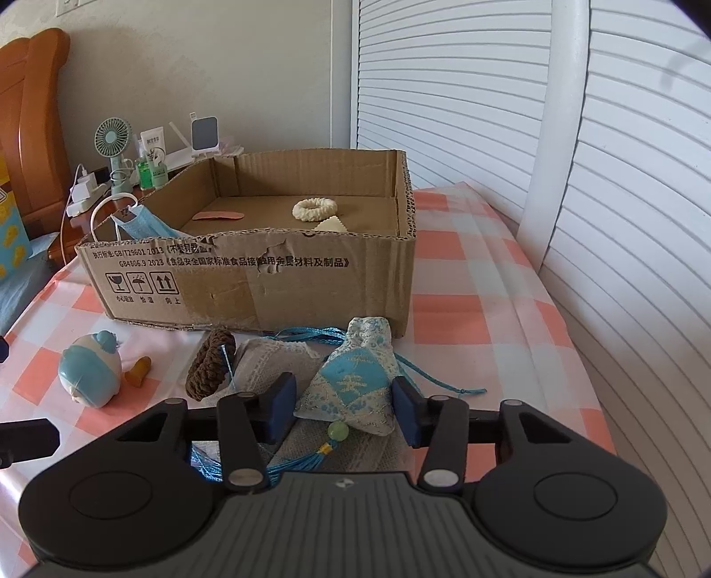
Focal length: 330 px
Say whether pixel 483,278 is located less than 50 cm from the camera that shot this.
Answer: Yep.
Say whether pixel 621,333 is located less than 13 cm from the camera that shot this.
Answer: Nope.
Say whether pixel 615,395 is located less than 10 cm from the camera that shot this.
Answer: Nope.
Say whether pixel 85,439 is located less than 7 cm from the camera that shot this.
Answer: Nope.
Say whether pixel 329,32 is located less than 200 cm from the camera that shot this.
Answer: Yep.
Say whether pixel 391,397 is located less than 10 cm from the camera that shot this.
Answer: Nope.
